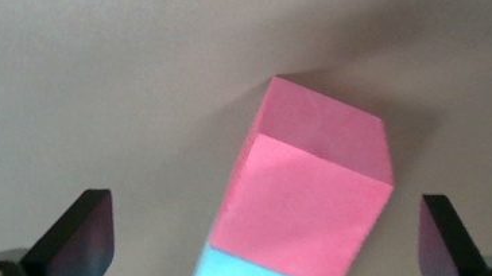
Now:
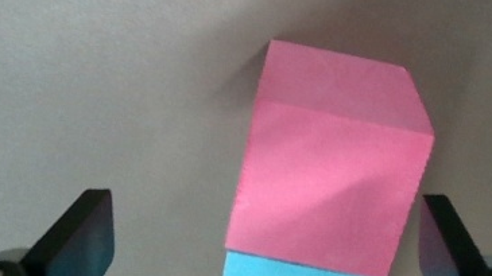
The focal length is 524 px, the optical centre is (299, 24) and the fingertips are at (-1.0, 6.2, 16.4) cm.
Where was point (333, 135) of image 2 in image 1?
[311, 172]
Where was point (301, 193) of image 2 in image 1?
[278, 213]
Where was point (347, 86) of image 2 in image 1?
[330, 130]
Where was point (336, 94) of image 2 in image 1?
[320, 137]
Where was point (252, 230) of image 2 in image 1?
[232, 236]
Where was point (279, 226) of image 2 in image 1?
[255, 237]
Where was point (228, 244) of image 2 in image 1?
[209, 242]
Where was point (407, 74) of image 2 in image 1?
[381, 125]
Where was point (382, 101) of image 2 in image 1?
[356, 148]
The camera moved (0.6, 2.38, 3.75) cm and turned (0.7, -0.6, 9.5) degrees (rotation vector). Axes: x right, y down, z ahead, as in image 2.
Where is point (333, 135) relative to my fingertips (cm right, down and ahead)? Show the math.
Same point in image 1: (311, 172)
Lens distortion: small
With the camera's turn undone = (311, 172) rotated by (-0.7, 0.6, -9.5) degrees = (341, 175)
Shift in y = 175 - 135 = 40 px
Pixels from centre = 175 - 24 = 151 px
Depth = (focal length * move down - pixels from centre * move ahead) / shift = (524 * 2.38 - 151 * 3.75) / 40 = (1247.12 - 566.25) / 40 = 680.87 / 40 = 17.0 cm
Right of the camera = (x - centre x) * depth / focal length = (333 - 299) * 17.0 / 524 = 1.1 cm
Down from the camera = (y - centre y) * depth / focal length = (135 - 24) * 17.0 / 524 = 3.6 cm
From the fingertips = (right, down, depth) - fingertips = (1.1, 3.6, 17.0) - (-1.0, 6.2, 16.4) = (2.1, -2.6, 0.6) cm
Is that point where the fingertips would close? no
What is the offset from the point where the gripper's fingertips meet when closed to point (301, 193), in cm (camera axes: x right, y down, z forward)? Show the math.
Same point in image 1: (278, 213)
Lens distortion: small
With the camera's turn undone = (278, 213) rotated by (-0.7, 0.6, -9.5) degrees = (316, 221)
Shift in y = 221 - 193 = 28 px
Pixels from centre = 221 - 24 = 197 px
Depth = (focal length * move down - pixels from centre * move ahead) / shift = (524 * 2.38 - 197 * 3.75) / 28 = (1247.12 - 738.75) / 28 = 508.37 / 28 = 18.2 cm
Right of the camera = (x - centre x) * depth / focal length = (301 - 299) * 18.2 / 524 = 0.1 cm
Down from the camera = (y - centre y) * depth / focal length = (193 - 24) * 18.2 / 524 = 5.9 cm
From the fingertips = (right, down, depth) - fingertips = (0.1, 5.9, 18.2) - (-1.0, 6.2, 16.4) = (1.1, -0.3, 1.8) cm
Is that point where the fingertips would close? no
